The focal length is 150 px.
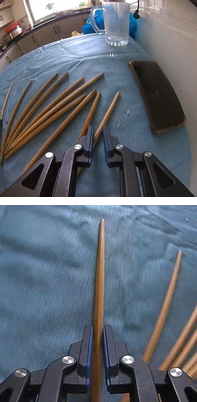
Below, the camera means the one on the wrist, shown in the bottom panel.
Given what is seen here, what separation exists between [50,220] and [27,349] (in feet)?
0.471

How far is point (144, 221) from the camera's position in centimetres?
18.8

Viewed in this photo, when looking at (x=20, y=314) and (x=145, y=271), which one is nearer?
(x=20, y=314)

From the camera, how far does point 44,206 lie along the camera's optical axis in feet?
0.534

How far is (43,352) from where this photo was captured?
116 mm

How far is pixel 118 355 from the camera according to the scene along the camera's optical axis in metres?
0.086

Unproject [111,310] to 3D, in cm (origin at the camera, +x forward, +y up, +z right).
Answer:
(13.9, -0.7, 1.2)

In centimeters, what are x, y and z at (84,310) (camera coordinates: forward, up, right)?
(13.4, -0.6, -1.2)

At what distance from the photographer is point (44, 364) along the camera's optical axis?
0.113 m

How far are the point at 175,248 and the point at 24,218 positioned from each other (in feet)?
0.670

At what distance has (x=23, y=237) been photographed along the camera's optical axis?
14.3cm

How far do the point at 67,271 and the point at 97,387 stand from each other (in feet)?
0.354

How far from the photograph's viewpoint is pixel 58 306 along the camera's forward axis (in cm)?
13.0

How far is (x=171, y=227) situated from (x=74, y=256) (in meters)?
0.162

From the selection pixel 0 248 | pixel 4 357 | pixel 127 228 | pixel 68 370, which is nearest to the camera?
pixel 68 370

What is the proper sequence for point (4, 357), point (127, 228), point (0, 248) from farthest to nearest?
point (127, 228)
point (0, 248)
point (4, 357)

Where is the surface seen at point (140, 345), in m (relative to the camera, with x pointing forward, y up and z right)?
(0.135, -0.039, 0.038)

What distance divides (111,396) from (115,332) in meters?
0.058

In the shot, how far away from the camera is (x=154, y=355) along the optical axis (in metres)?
0.134

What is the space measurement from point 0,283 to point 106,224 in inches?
5.43

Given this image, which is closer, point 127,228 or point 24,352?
point 24,352

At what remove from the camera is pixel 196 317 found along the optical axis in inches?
6.11

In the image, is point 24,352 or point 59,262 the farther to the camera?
point 59,262
